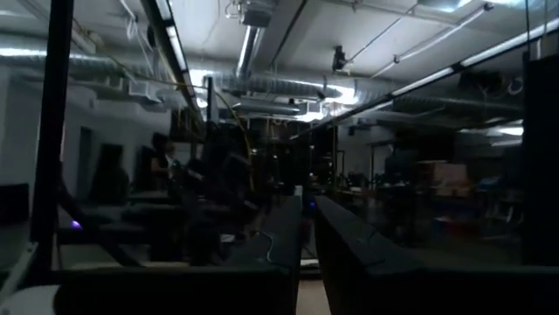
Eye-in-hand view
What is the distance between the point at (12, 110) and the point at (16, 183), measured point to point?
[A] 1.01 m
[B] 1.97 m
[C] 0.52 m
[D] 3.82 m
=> A
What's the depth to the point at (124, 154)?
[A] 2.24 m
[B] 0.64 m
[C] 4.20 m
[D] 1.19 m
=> C
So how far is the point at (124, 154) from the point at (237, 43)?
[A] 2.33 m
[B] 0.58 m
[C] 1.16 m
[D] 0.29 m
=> A
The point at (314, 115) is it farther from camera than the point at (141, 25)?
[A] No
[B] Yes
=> B
